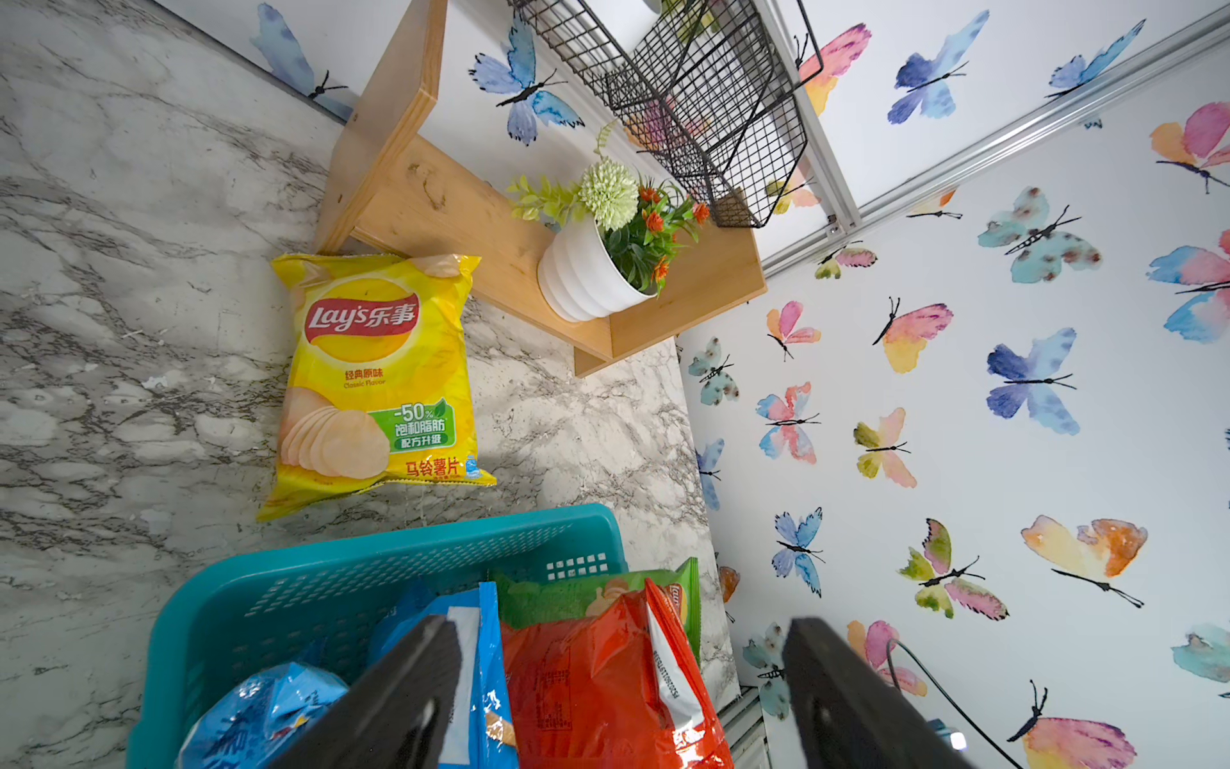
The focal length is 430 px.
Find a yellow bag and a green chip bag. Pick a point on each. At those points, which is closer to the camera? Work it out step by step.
Yellow bag: pixel (378, 409), depth ≈ 32.1 cm
Green chip bag: pixel (532, 604), depth ≈ 39.3 cm
Comparison: 32.1 < 39.3
Closer: yellow bag
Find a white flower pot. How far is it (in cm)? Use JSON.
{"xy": [583, 284], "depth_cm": 48.5}
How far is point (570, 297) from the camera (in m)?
0.506
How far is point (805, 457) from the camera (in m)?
0.821
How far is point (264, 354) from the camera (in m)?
0.351
